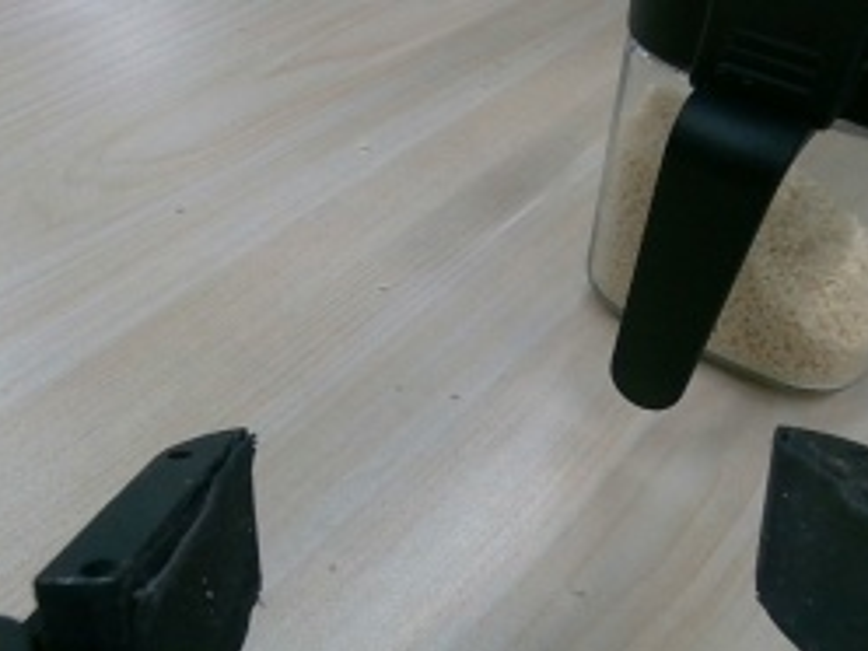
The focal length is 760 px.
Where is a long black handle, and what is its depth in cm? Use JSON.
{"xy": [736, 141], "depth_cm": 11.6}
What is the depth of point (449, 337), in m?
0.191
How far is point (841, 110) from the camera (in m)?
0.115
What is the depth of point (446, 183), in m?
0.230
